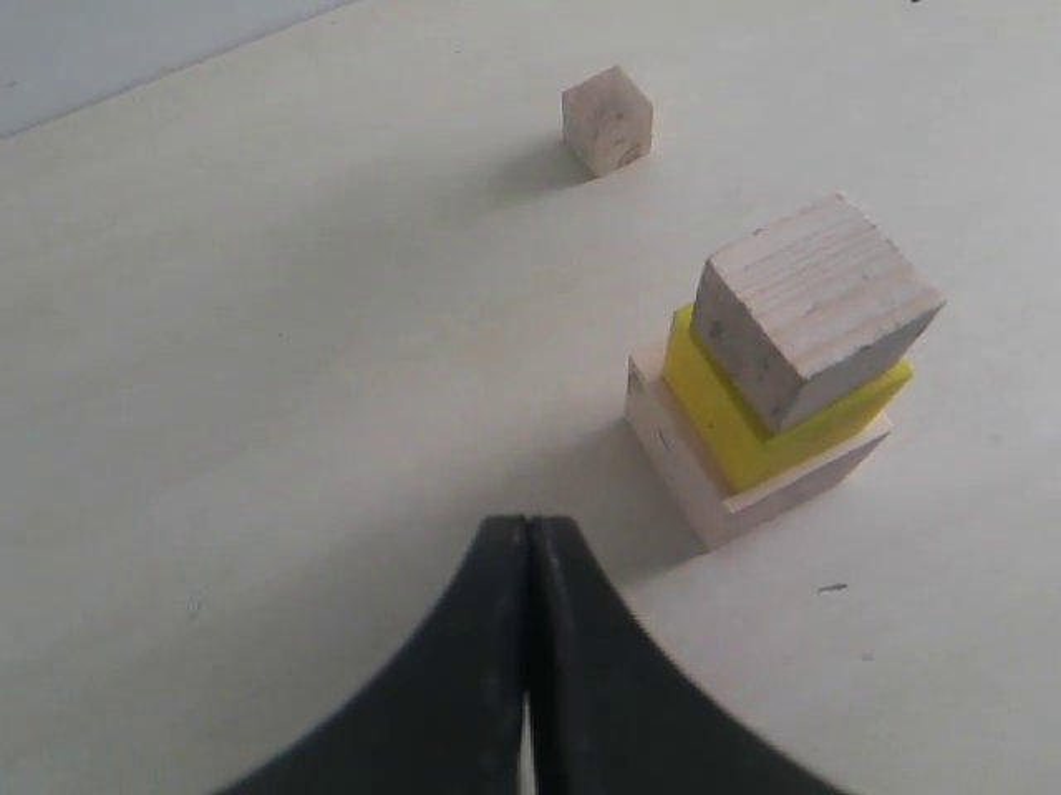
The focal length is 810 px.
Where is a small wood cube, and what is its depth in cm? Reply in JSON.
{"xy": [813, 305], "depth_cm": 24.3}
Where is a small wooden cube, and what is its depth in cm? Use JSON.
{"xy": [605, 108], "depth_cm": 47.1}
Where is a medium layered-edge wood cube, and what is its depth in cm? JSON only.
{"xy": [720, 514], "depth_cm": 34.3}
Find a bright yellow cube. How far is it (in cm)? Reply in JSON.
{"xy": [753, 454], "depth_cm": 28.9}
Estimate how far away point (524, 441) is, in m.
0.433
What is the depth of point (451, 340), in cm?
46.2
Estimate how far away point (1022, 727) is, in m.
0.357
